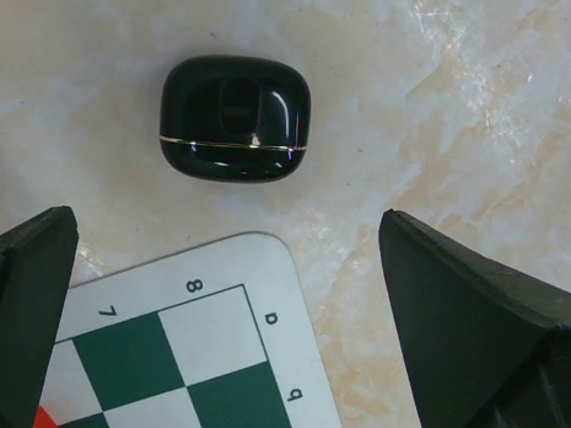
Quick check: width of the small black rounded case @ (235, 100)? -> 0.052 m
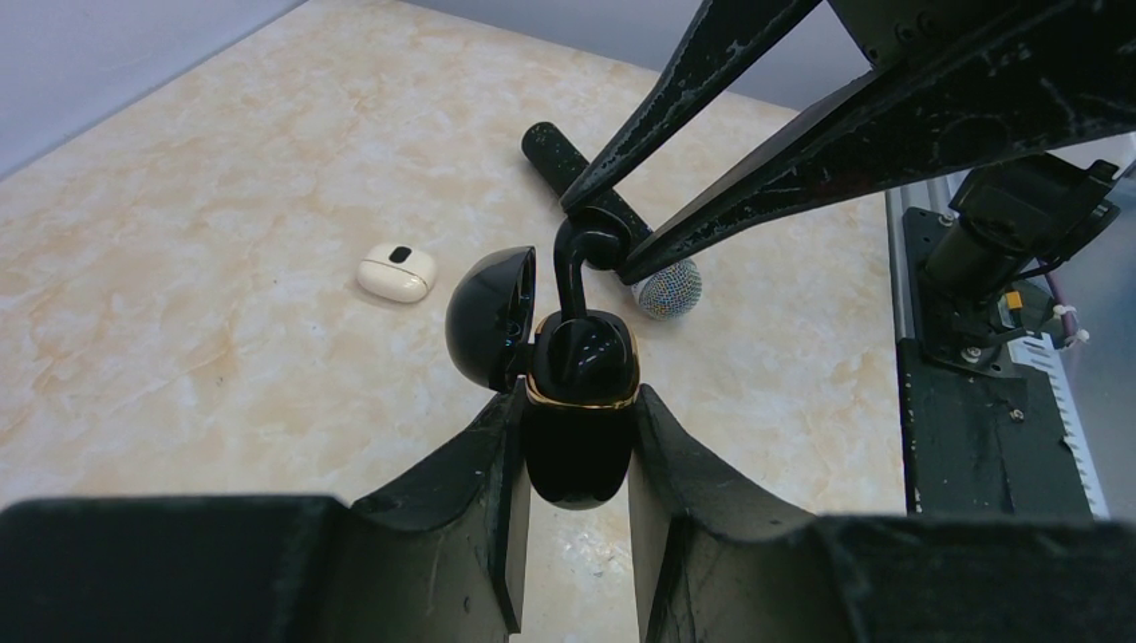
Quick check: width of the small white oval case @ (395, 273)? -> 0.053 m
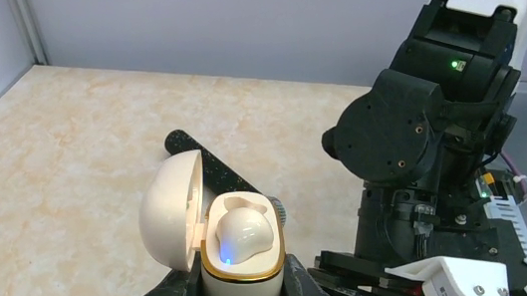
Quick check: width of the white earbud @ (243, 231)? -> 0.014 m
